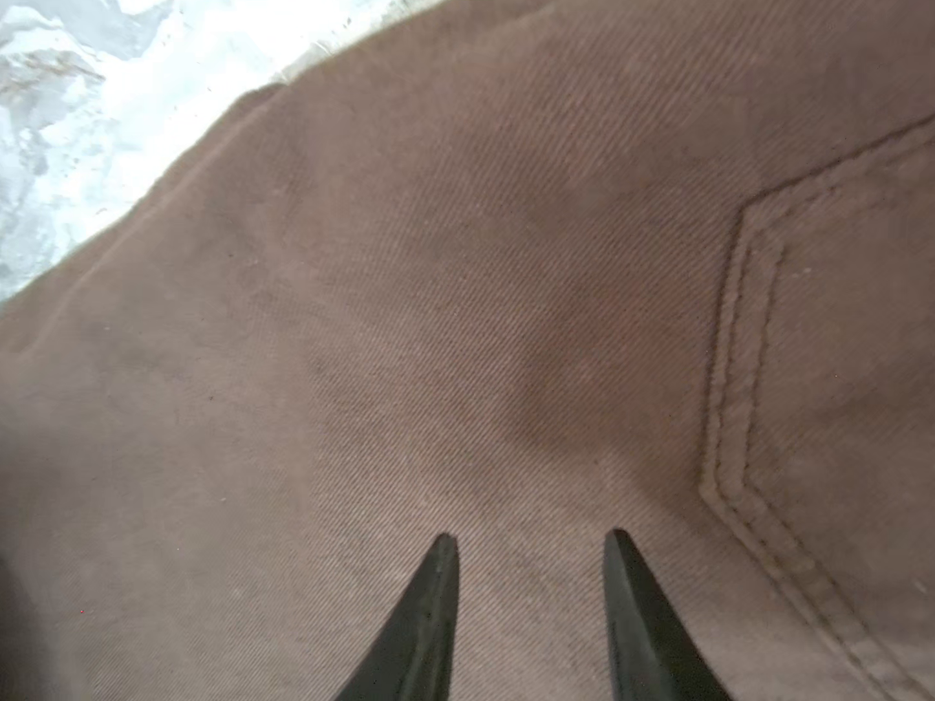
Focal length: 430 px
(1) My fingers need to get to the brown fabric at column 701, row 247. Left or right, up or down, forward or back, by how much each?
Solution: 3.7 cm to the right; 5.8 cm up; 2.4 cm forward.
